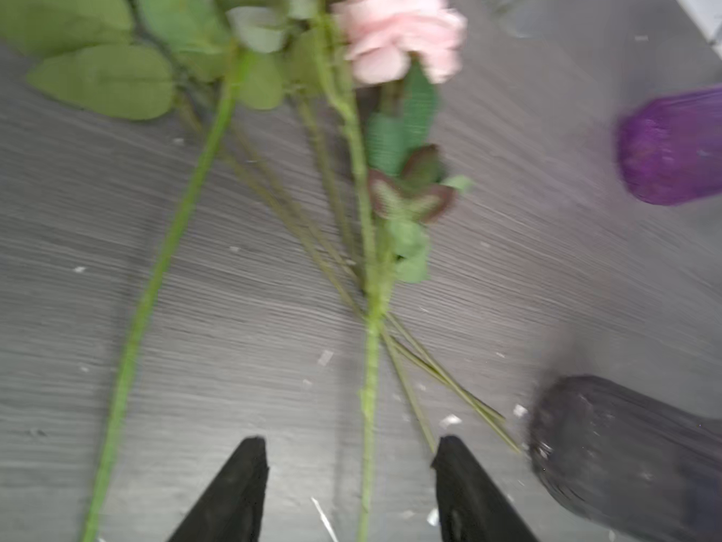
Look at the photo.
Input: A shout from the camera bounces off each object. Which of the green leaf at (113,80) or the purple vase sends its echo back slower?
Output: the purple vase
Input: Printed on a clear overhead transparency and flipped over, which side of the purple vase would the green leaf show up on, right or left?
Output: right
Input: After flipping this image so top swaps with bottom, is the purple vase on the right or left?
Output: right
Input: With x increasing rightward, is the step dx from the image centre to the green leaf positive?
Output: no
